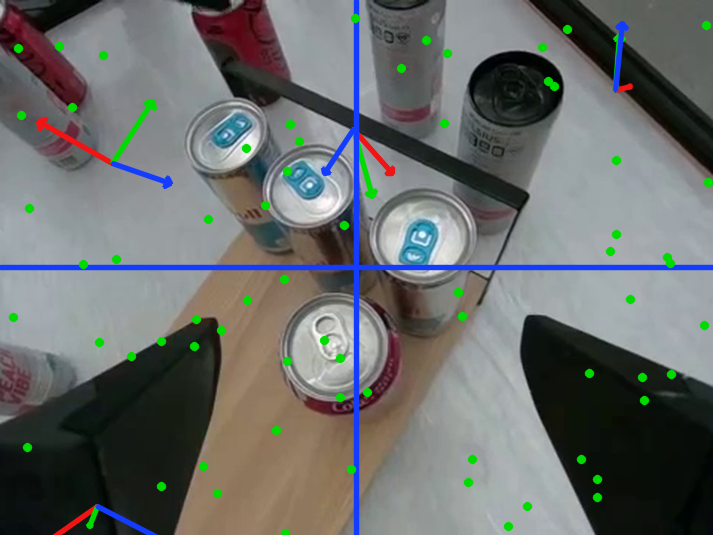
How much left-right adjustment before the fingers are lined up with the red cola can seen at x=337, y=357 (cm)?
0.5 cm to the left

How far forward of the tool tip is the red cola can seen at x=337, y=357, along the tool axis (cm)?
11.1 cm

